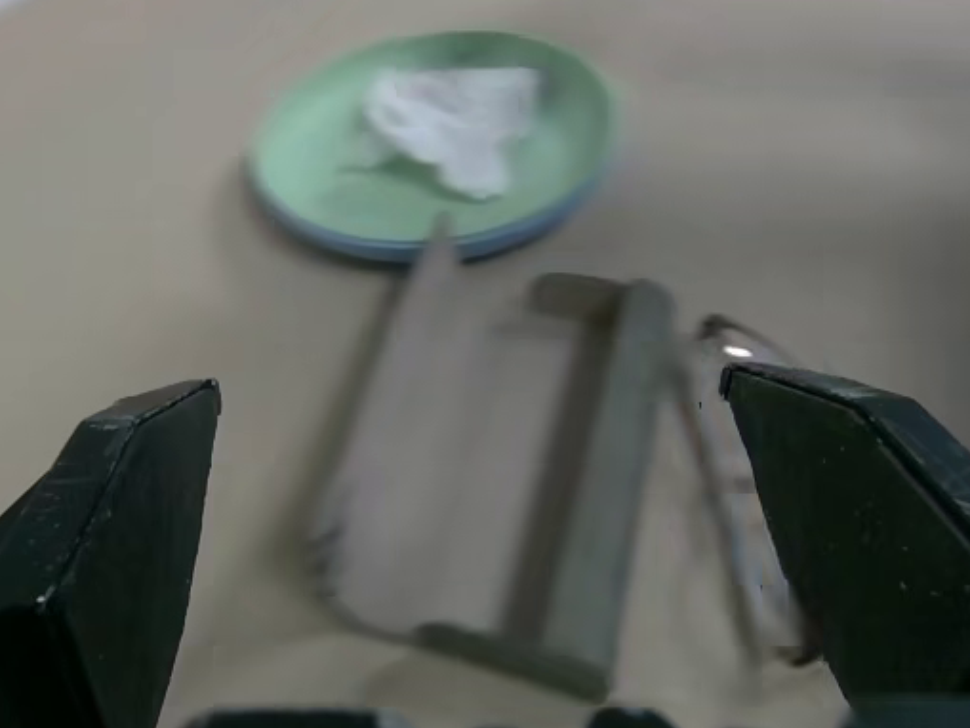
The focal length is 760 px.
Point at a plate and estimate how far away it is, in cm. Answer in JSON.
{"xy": [372, 214], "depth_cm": 37.4}
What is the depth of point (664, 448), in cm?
26.8
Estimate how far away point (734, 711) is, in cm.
21.7
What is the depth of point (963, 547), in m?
0.06
